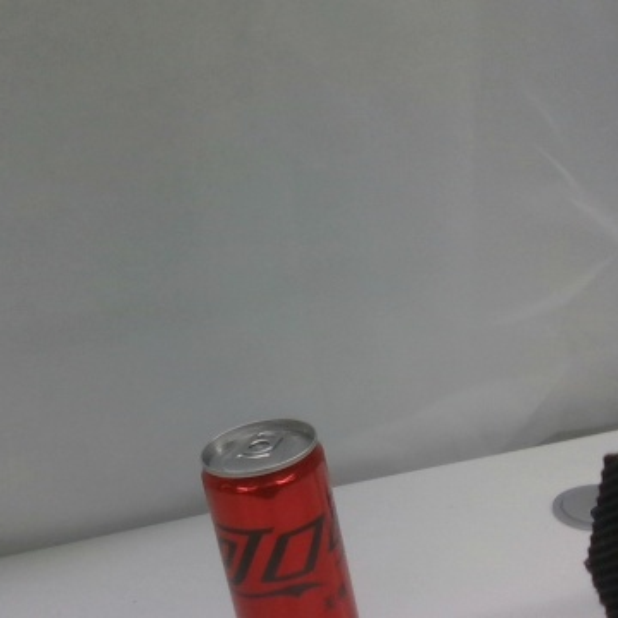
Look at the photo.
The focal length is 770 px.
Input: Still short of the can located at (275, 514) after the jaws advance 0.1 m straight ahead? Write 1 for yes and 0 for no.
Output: 1
